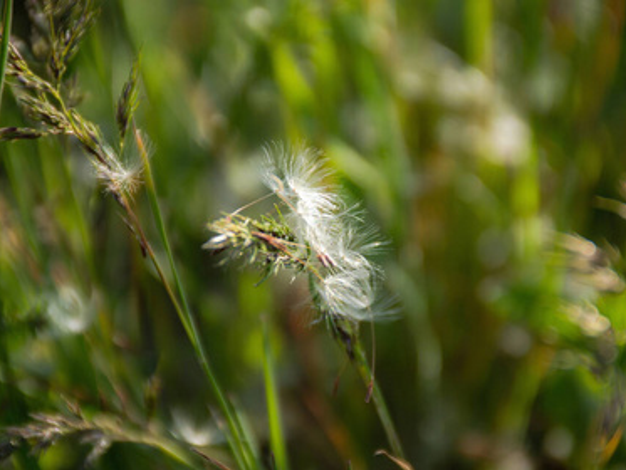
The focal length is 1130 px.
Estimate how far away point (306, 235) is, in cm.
16.6
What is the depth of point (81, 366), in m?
0.212
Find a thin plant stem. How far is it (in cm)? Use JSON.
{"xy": [190, 324], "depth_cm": 17.3}
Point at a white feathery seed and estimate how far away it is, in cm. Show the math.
Location: (328, 232)
Edges: (281, 146), (370, 319)
Apparent size = √((370 − 281)² + (319 − 146)²) = 195 px
Real size ≈ 3.0 cm
Distance = focal length × real size ÷ apparent size = 1130 × 3.0 ÷ 195 = 17.4 cm
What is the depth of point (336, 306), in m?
0.168
